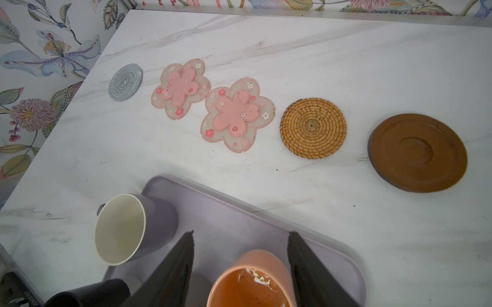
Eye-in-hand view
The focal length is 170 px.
Query: Give the lateral move that would center the gripper on the peach cup seen at (252, 279). (in millimeters) Digits only. Positive means right.
Result: +17
Query: Up or down from the gripper's aim in the wrist cam: how far to the peach cup seen at (252, 279)? (in millimeters) Digits only. Use signs: + is up.
Result: -182
